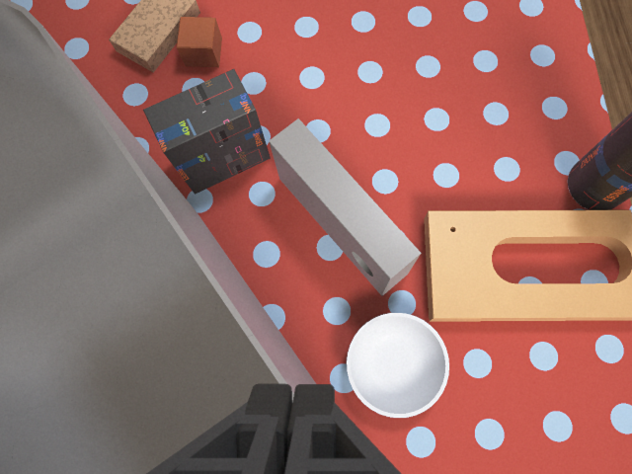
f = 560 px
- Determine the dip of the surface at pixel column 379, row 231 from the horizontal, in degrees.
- Around 0 deg.
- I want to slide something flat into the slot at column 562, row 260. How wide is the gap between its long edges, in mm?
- Around 41 mm.
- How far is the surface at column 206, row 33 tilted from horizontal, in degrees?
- Around 0 deg.
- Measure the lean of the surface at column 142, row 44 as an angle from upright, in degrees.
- Around 90 deg.
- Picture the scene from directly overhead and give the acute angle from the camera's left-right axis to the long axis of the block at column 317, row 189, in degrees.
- Around 50 deg.
